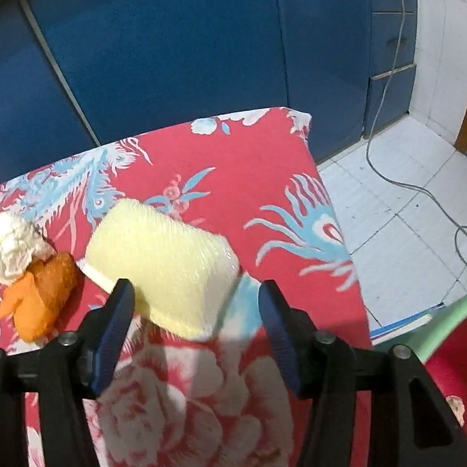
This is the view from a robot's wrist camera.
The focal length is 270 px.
the yellow sponge width, estimated (millimetres) = 51
range the yellow sponge near column 181, row 268 to the cloth near column 188, row 418 (millimetres) = 72
